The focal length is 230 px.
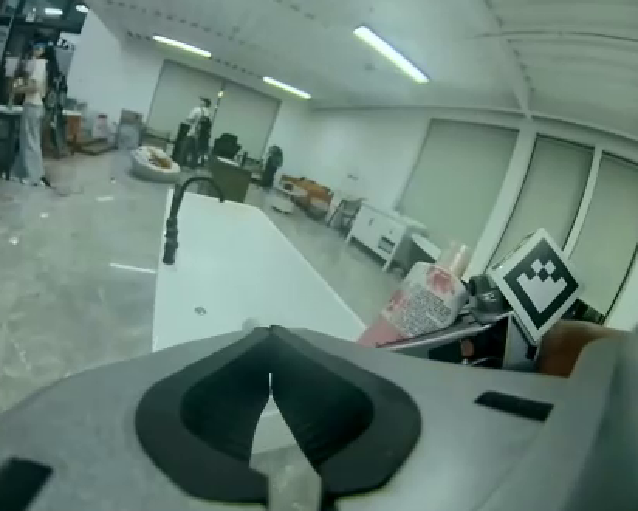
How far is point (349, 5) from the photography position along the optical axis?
1781 mm

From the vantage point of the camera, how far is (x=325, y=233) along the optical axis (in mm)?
4335

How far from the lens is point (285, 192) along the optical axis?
4.600 metres

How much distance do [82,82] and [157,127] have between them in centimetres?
236.4

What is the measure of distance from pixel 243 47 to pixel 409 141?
3.735m

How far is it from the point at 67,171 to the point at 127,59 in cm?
413.0

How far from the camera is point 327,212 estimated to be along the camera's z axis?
16.851ft

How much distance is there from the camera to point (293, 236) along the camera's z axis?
351.9cm

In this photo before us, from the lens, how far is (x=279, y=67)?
3.991 m

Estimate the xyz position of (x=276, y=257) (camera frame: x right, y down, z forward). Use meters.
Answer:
(-0.214, 0.015, 1.188)

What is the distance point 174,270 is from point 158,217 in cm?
187.5

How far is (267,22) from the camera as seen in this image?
2.396 m

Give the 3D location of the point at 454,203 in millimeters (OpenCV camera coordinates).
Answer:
(2110, -724, 3479)

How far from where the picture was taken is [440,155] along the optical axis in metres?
3.646

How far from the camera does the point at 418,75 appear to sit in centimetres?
241.7

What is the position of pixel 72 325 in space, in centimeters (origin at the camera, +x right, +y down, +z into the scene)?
(-116.7, 42.1, 75.7)

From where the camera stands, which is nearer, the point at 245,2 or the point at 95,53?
the point at 245,2

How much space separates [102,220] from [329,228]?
383.5 centimetres

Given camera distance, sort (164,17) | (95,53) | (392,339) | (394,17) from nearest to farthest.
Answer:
(392,339) → (394,17) → (164,17) → (95,53)

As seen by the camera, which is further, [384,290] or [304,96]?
[304,96]

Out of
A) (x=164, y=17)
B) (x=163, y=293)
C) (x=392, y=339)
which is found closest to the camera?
(x=392, y=339)

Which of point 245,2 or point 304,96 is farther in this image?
point 304,96

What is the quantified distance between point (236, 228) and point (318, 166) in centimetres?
510.6
